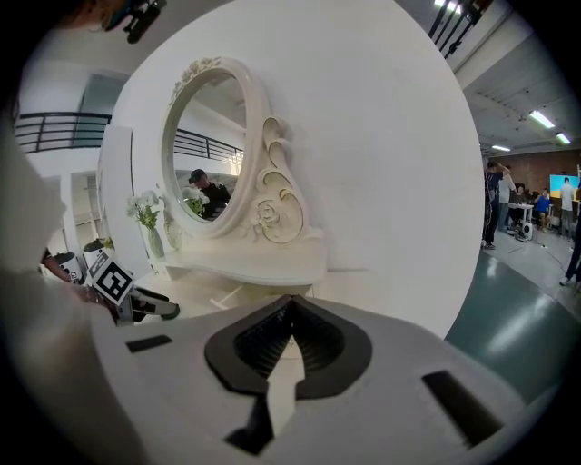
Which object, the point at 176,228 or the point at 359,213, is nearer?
the point at 359,213

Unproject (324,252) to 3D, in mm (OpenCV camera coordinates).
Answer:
(74, 56, 309)

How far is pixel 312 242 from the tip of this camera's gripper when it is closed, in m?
0.22

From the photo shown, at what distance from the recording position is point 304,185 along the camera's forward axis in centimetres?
34.9

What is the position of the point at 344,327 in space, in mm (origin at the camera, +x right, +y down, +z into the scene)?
(27, 52, 60)

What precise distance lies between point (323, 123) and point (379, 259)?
386mm

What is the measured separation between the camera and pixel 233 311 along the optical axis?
7.6 centimetres

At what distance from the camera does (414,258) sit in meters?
0.30

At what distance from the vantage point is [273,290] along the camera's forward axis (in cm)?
24.8

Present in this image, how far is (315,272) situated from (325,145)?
11.79 inches

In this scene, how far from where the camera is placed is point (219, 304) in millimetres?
181

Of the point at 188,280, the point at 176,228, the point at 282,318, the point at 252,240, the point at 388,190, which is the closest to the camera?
the point at 282,318

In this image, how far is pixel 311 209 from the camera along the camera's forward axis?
1.170 feet

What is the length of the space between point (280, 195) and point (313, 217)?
105 millimetres

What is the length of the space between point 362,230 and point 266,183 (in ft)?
0.88

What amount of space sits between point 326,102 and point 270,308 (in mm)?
445

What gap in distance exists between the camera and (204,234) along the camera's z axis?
41.6 cm

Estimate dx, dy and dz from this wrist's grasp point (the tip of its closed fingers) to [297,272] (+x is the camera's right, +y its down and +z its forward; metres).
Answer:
(0.015, 0.023, 0.123)

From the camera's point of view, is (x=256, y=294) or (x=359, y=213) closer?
(x=256, y=294)

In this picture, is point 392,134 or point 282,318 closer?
point 282,318

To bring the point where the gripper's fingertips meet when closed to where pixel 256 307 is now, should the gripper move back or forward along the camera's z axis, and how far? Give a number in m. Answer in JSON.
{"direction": "back", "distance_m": 0.022}

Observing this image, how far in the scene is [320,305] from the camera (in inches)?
3.41

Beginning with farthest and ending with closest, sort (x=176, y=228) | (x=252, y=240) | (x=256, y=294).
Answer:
(x=176, y=228) > (x=252, y=240) > (x=256, y=294)

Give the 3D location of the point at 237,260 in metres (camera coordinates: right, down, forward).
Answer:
(-0.139, 0.081, 0.326)

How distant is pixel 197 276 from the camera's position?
0.45 metres

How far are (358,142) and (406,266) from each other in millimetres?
357

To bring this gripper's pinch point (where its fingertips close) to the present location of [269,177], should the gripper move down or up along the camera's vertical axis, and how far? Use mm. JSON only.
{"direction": "up", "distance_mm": 173}
